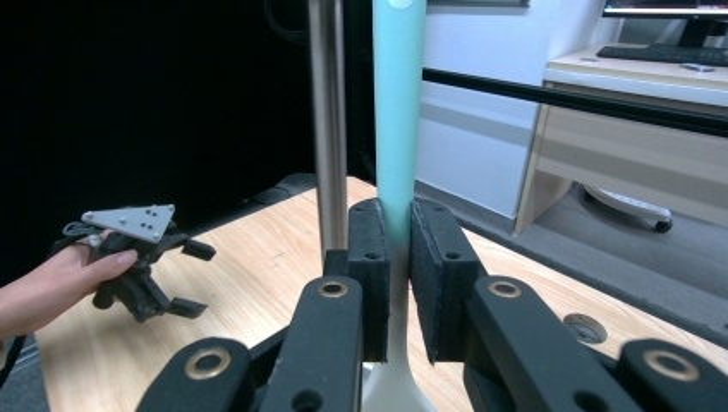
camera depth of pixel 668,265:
151 centimetres.
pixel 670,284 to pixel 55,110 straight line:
221 centimetres.
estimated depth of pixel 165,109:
135 centimetres.
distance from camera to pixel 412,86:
8 centimetres.
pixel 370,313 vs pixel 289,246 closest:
Pixel 370,313.
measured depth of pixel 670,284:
142 centimetres.
